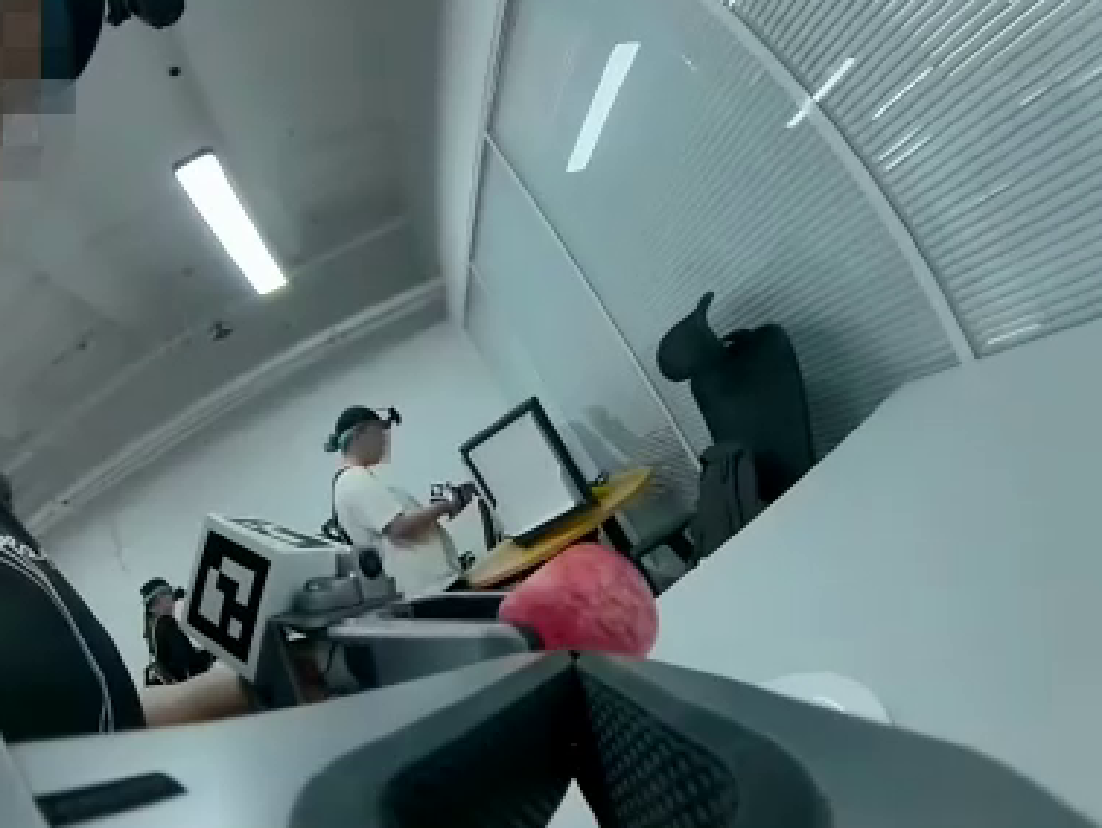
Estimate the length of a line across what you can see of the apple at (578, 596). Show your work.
Actual size ≈ 6.3 cm
Opposite edges: (512, 591), (658, 604)
Size in the image = √((658 - 512)² + (604 - 591)²) = 147 px
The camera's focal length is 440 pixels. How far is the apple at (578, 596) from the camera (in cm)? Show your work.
Distance = focal length × actual size / size in the image = 440 × 6.3 / 147 = 18.9 cm
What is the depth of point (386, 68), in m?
2.212
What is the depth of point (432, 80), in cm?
183.9
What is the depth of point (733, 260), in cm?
109.7
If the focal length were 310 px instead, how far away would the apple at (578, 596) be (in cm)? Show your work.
Distance = focal length × actual size / size in the image = 310 × 6.3 / 147 = 13.3 cm
